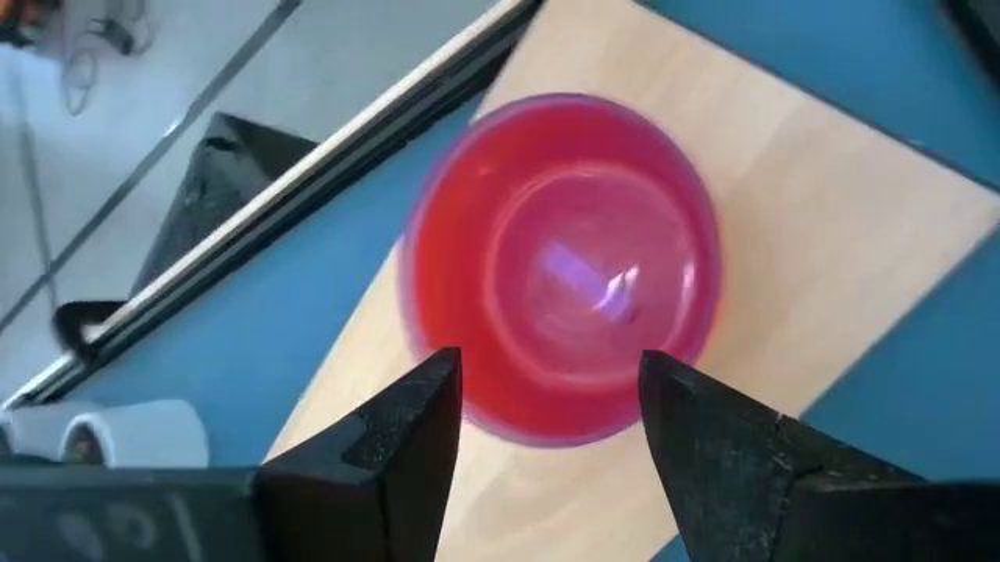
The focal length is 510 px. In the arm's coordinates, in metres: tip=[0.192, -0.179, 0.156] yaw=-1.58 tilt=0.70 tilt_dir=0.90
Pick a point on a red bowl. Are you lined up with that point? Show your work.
Red bowl: at (560, 275)
Going straight down, the gripper lands at: (673, 342)
Offset right in the image: about -0.048 m
Offset up in the image: about 0.027 m
Image right, in the arm's axes = (cos(yaw), sin(yaw)) = (cos(-1.58), sin(-1.58)) = (-0.009, -1.000)
Image up, in the arm's axes = (-sin(yaw), cos(yaw)) = (1.000, -0.009)
Move = offset right * image right + offset up * image up = -0.048 * (-0.009, -1.000) + 0.027 * (1.000, -0.009) = (0.027, 0.048) m
New position = tip + move = (0.192, -0.179) + (0.027, 0.048) = (0.219, -0.131) m
Length of the move = sqrt(0.027^2 + 0.048^2) = 0.055 m
Lined up (within 0.02 m)? 0.055 >= 0.02, so no
